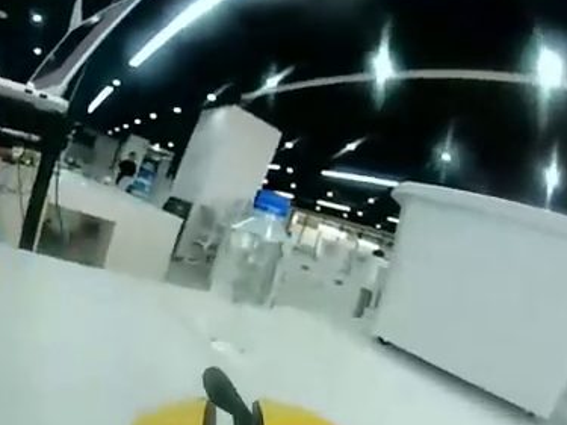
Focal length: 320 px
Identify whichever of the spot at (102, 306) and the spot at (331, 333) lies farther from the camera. The spot at (331, 333)
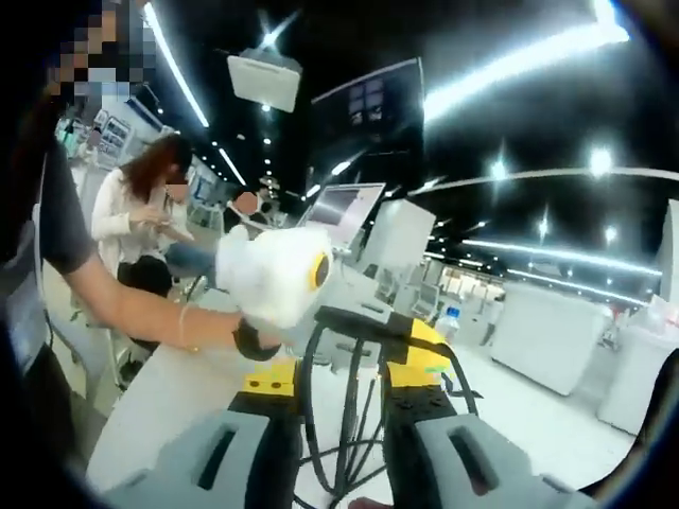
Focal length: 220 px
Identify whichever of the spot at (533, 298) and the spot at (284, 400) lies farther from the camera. The spot at (533, 298)
